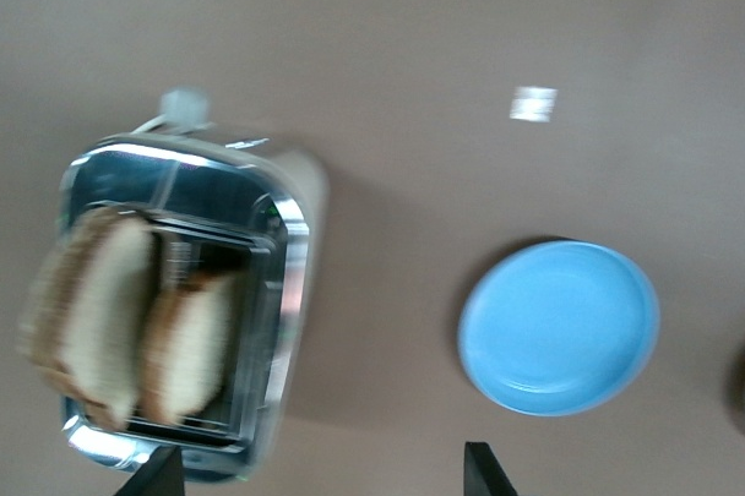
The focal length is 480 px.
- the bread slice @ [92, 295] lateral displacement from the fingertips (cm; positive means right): -12.9
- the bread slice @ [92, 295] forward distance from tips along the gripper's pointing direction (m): 0.088
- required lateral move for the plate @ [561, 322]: right
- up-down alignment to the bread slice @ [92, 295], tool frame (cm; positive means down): -4.3
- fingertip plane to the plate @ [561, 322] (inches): 13.3
